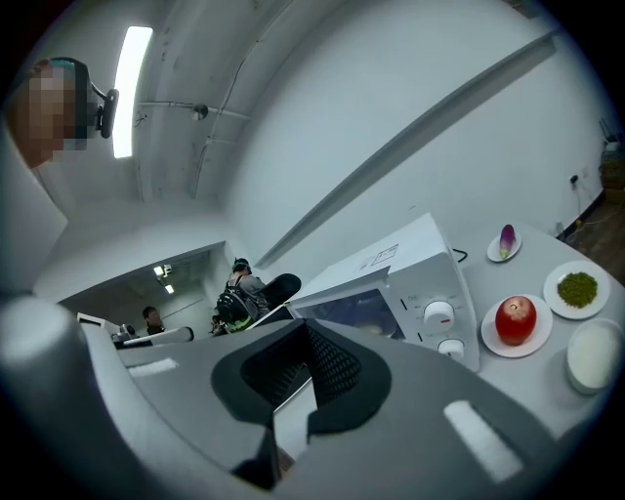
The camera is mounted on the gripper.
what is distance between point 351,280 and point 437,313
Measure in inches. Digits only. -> 5.8
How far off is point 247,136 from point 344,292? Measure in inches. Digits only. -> 89.6
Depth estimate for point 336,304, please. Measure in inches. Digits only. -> 22.3
